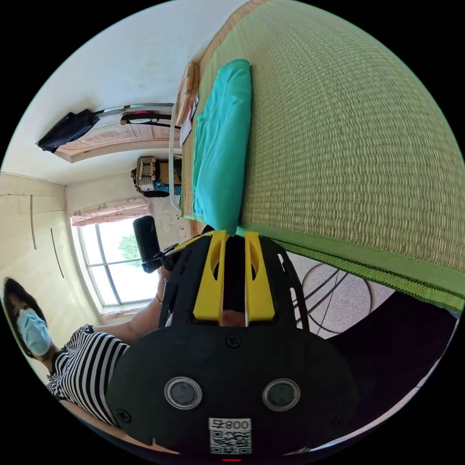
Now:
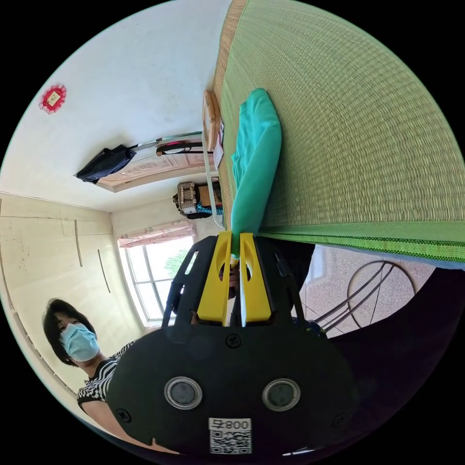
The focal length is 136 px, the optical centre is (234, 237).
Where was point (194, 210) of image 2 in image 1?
[152, 188]
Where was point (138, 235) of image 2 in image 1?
[91, 212]
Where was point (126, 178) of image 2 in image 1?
[85, 146]
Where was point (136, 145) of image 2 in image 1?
[102, 111]
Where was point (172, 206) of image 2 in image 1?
[129, 181]
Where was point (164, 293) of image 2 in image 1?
[118, 278]
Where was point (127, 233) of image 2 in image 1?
[80, 209]
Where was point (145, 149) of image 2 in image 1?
[110, 116]
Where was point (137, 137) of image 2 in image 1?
[105, 102]
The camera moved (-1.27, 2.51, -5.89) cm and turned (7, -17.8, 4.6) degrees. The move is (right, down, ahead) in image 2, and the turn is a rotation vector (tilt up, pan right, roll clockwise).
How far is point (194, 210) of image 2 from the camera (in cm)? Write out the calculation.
Match in image 1: (152, 188)
Lens distortion: too large to triangulate
Estimated depth: about 299.9 cm
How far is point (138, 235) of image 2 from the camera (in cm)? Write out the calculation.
Match in image 1: (91, 212)
Lens distortion: too large to triangulate
Estimated depth: about 325.4 cm
